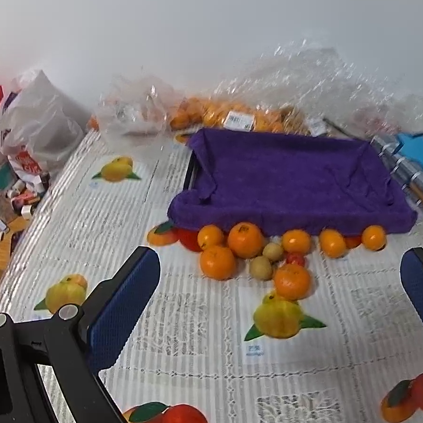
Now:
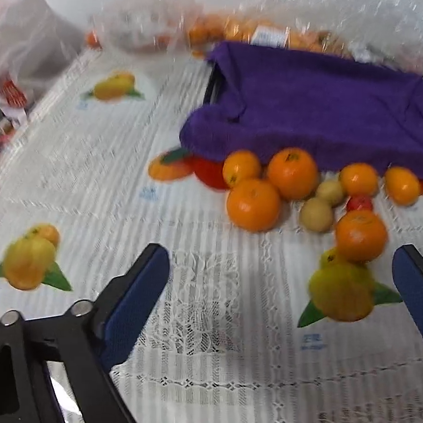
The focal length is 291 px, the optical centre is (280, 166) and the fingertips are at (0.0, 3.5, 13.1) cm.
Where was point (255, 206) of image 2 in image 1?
[217, 263]
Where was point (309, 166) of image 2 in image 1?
[256, 234]
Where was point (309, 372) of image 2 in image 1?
[252, 370]
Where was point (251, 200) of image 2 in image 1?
[213, 259]
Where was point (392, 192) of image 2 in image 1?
[324, 248]
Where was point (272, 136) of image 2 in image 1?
[233, 213]
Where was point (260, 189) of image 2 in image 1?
[220, 252]
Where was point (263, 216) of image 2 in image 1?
[223, 269]
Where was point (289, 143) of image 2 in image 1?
[243, 218]
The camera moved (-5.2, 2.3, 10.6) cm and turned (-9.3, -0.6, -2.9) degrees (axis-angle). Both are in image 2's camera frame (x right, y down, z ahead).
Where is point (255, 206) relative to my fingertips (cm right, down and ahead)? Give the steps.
Match in image 1: (217, 263)
Lens distortion: too large to triangulate
Depth ≈ 20.8 cm
Right of the camera = (x - centre x) · depth / focal length = (255 - 280) · 20.8 / 291 = -1.8 cm
Down from the camera = (y - centre y) · depth / focal length = (206 - 166) · 20.8 / 291 = 2.9 cm
Offset = (right, down, depth) - fingertips = (-1.8, 2.9, 20.8) - (0.0, 3.5, 13.1) = (-1.8, -0.6, 7.7) cm
Between the fingers? no
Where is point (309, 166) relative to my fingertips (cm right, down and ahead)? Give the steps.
Match in image 1: (256, 234)
Lens distortion: small
Without the rotation = (256, 234) rotated by (9.3, 0.6, 2.9) degrees = (257, 184)
Shift in x = 257 - 309 = -52 px
Pixels from centre = 257 - 280 = -23 px
Depth = (focal length · move right - pixels from centre · move ahead) / shift = (291 · (-5.2) - (-23) · 10.6) / (-52) = (-1513.2 - (-243.8)) / (-52) = -1269.4 / (-52) = 24.4 cm
Right of the camera = (x - centre x) · depth / focal length = (309 - 280) · 24.4 / 291 = 2.4 cm
Down from the camera = (y - centre y) · depth / focal length = (166 - 166) · 24.4 / 291 = 0.0 cm
Offset = (right, down, depth) - fingertips = (2.4, 0.0, 24.4) - (0.0, 3.5, 13.1) = (2.4, -3.5, 11.3) cm
Between the fingers? no
